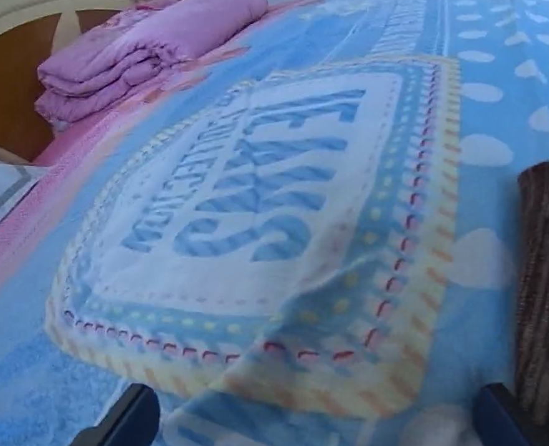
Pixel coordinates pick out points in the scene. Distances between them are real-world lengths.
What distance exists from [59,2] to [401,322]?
4.124 ft

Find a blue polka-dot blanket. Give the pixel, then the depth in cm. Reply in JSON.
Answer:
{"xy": [262, 227], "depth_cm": 20.2}

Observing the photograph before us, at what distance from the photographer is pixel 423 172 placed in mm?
183

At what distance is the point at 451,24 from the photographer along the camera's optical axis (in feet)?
1.183

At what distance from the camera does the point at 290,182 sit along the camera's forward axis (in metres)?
0.224

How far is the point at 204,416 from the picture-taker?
0.124 meters

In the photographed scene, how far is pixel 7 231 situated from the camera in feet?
1.419

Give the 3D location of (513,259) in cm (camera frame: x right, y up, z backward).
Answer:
(9.0, -1.1, -12.5)

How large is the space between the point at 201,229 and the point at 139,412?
143mm

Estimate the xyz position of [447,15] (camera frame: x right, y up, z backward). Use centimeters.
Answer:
(20.5, 26.9, -39.3)

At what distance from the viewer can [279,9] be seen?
3.339ft

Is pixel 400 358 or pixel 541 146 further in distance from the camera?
pixel 541 146

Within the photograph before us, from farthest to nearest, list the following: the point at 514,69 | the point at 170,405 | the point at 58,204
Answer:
the point at 58,204 → the point at 514,69 → the point at 170,405

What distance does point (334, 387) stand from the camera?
0.117m

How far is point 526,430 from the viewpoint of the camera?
0.215 ft

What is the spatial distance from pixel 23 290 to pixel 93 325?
138 millimetres

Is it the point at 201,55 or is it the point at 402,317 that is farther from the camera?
the point at 201,55

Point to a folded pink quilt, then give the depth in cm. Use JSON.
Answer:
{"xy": [137, 47], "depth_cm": 71.4}

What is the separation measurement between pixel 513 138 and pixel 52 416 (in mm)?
292
